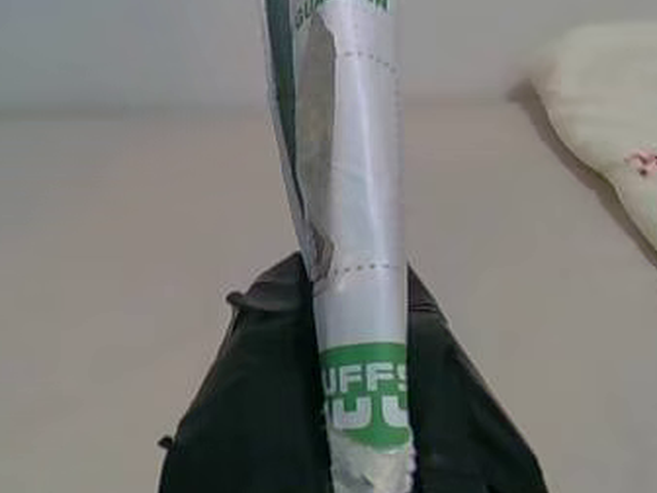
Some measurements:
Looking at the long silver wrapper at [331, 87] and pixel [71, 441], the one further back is pixel [71, 441].
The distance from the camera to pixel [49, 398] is 518 mm.
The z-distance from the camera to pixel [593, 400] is 532 mm.
